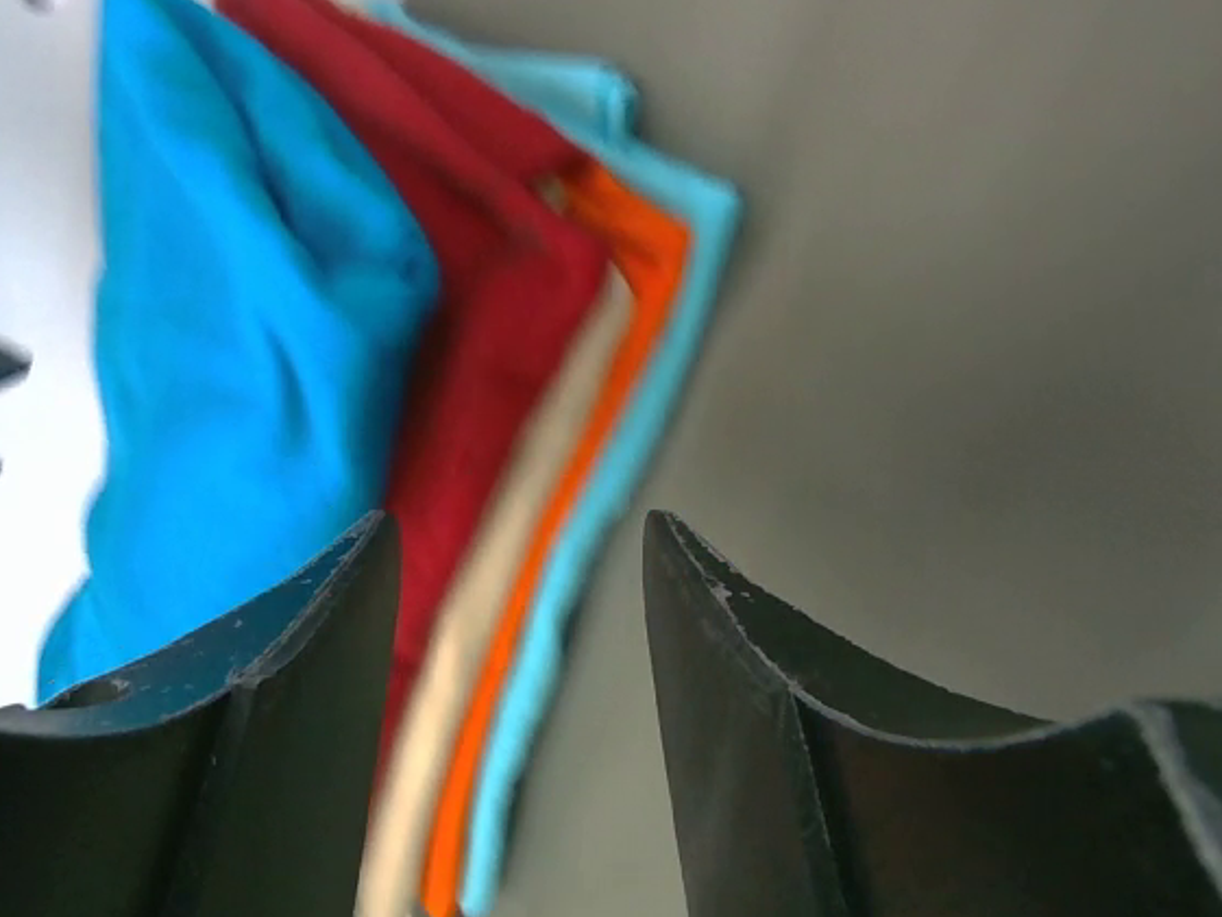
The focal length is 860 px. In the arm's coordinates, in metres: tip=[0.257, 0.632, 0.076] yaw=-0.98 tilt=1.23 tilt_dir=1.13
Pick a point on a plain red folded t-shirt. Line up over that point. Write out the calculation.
Plain red folded t-shirt: pixel (478, 297)
Where the gripper would land: (737, 518)
Error right in the picture ≈ -0.010 m
Error up in the picture ≈ 0.041 m
Picture right, in the arm's axes = (cos(yaw), sin(yaw)) = (cos(-0.98), sin(-0.98)) = (0.557, -0.830)
Picture up, in the arm's axes = (-sin(yaw), cos(yaw)) = (0.830, 0.557)
Move = error right · picture right + error up · picture up = -0.010 · (0.557, -0.830) + 0.041 · (0.830, 0.557) = (0.028, 0.031) m
Goal = tip + move = (0.257, 0.632) + (0.028, 0.031) = (0.285, 0.663) m
Distance to move = √(0.028² + 0.031²) = 0.042 m
Lined up to begin with (within 0.02 m)? 0.042 ≥ 0.02, so no
